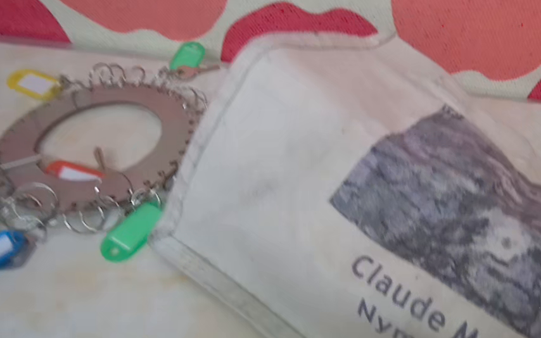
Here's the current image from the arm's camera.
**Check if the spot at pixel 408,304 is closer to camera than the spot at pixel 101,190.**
yep

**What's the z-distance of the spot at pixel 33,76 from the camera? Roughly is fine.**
17 inches

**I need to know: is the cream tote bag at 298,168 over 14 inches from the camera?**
nope

